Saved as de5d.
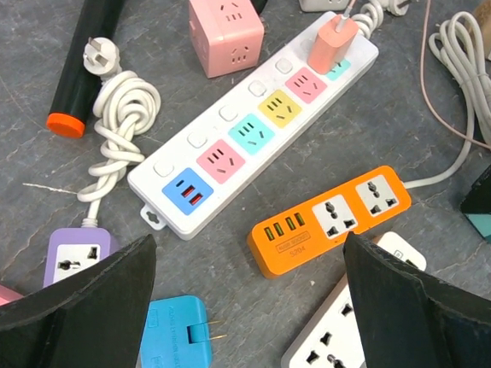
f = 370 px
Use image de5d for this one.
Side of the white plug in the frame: left.
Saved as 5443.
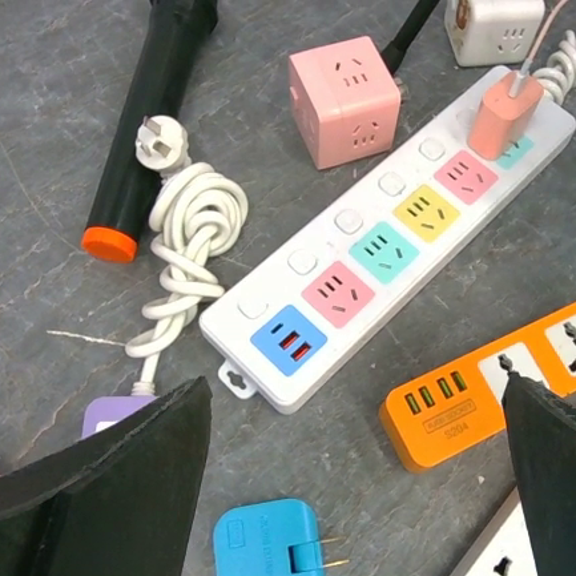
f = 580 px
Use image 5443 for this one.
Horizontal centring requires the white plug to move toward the right.
